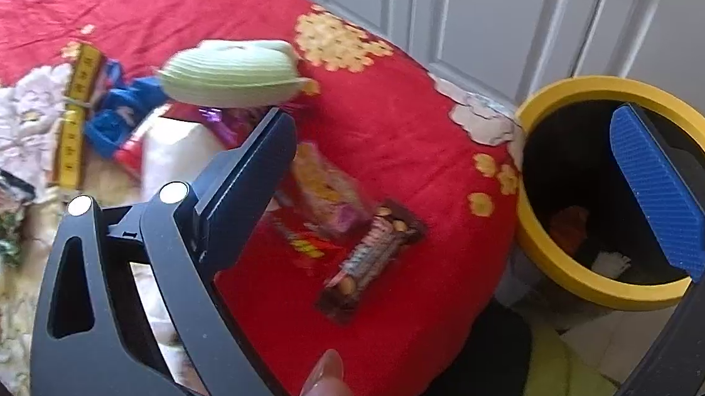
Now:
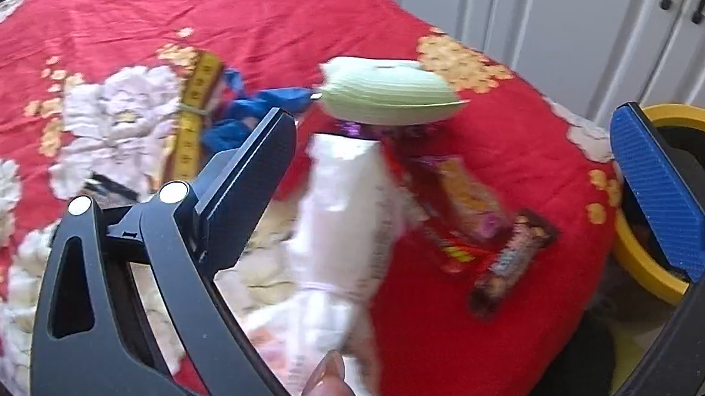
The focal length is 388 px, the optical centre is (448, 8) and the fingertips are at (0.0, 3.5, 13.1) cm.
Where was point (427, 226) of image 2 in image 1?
[275, 217]
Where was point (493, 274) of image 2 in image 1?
[343, 273]
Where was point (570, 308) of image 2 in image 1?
[453, 307]
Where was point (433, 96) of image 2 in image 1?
[267, 75]
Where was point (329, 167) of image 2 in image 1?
[155, 151]
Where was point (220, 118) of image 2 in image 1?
[99, 109]
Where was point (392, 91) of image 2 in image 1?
[225, 70]
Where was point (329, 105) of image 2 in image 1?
[169, 88]
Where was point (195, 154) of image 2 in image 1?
[78, 145]
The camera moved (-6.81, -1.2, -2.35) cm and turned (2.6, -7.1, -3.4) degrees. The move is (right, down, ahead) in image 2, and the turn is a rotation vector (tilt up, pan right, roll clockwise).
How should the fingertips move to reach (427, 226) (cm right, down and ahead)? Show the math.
Match in image 1: (275, 217)
Lens distortion: too large to triangulate
Estimated depth ≈ 20.8 cm
Right of the camera ≈ -1.3 cm
Down from the camera ≈ 13.3 cm
From the fingertips = (right, down, depth) − fingertips = (-1.3, 13.3, 20.8) − (0.0, 3.5, 13.1) = (-1.3, 9.8, 7.7) cm
Would the fingertips close on that exact spot? no
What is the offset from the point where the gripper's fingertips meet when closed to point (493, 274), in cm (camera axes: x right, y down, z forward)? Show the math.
Match in image 1: (343, 273)
Lens distortion: too large to triangulate
Estimated depth ≈ 18.2 cm
Right of the camera ≈ 2.5 cm
Down from the camera ≈ 15.2 cm
From the fingertips = (right, down, depth) − fingertips = (2.5, 15.2, 18.2) − (0.0, 3.5, 13.1) = (2.5, 11.7, 5.1) cm
Would the fingertips close on that exact spot? no
